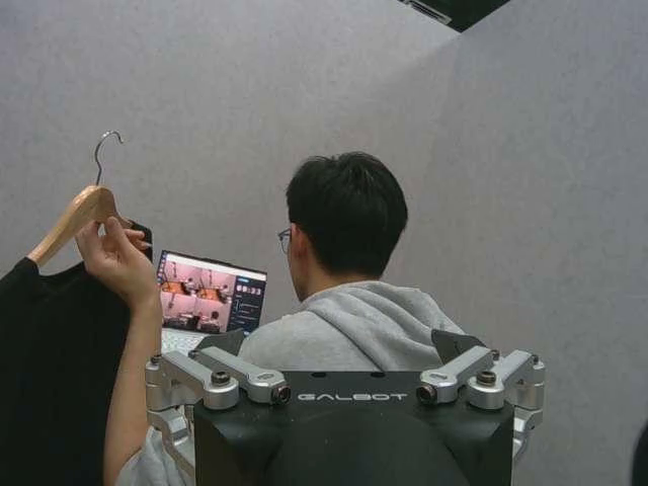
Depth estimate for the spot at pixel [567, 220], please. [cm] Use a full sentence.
Seen from the camera, the spot at pixel [567, 220] lies at a depth of 101.8 centimetres.
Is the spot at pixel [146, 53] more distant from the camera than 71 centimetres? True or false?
True
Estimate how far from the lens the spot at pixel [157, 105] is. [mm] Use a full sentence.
Looking through the camera, the spot at pixel [157, 105] is about 1342 millimetres away.
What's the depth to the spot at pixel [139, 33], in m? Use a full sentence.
The range from the camera to the spot at pixel [139, 33] is 1.309 metres.
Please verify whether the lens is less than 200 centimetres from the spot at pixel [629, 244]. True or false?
True
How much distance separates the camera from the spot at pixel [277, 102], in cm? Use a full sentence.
From the viewpoint of this photo, the spot at pixel [277, 102] is 147.0 centimetres away.
